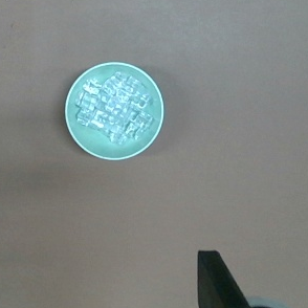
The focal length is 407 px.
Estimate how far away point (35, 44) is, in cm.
59.5
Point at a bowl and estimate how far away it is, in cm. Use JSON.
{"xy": [114, 110], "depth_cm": 58.0}
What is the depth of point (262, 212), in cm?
62.7
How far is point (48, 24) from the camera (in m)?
0.592
